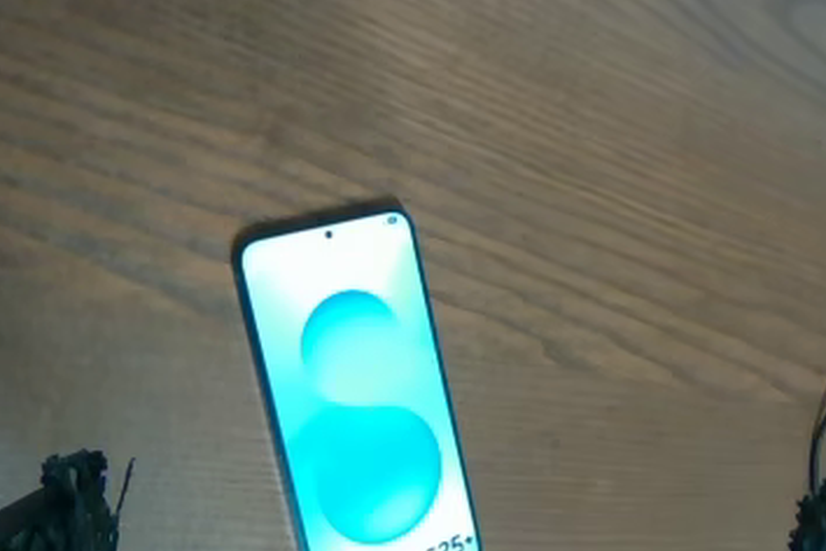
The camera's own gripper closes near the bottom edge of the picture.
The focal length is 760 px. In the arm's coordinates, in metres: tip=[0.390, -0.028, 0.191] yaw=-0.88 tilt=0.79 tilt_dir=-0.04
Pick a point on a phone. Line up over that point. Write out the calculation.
Phone: pixel (332, 281)
Where the gripper would land: (126, 408)
Offset right in the picture ≈ 0.070 m
Offset up in the picture ≈ 0.047 m
Picture right, in the arm's axes = (cos(yaw), sin(yaw)) = (cos(-0.88), sin(-0.88)) = (0.637, -0.771)
Picture up, in the arm's axes = (-sin(yaw), cos(yaw)) = (0.771, 0.637)
Move = offset right * picture right + offset up * picture up = 0.070 * (0.637, -0.771) + 0.047 * (0.771, 0.637) = (0.081, -0.024) m
New position = tip + move = (0.390, -0.028) + (0.081, -0.024) = (0.471, -0.052) m
Length of the move = sqrt(0.081^2 + (-0.024)^2) = 0.084 m
Lined up to begin with (within 0.02 m)? 0.084 >= 0.02, so no
